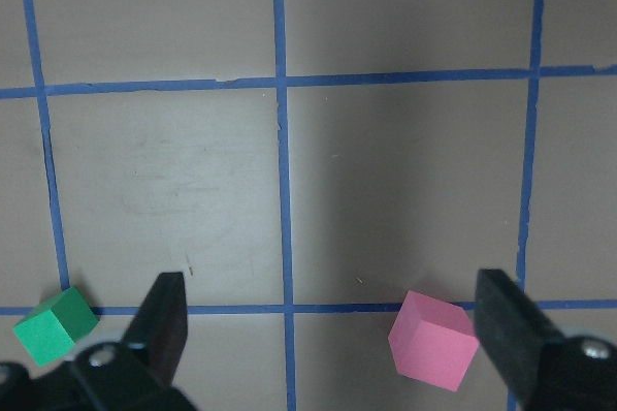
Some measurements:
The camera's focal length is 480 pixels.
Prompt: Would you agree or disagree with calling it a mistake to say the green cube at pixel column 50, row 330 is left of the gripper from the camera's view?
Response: Disagree.

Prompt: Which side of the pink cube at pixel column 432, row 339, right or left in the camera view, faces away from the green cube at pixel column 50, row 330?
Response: Right.

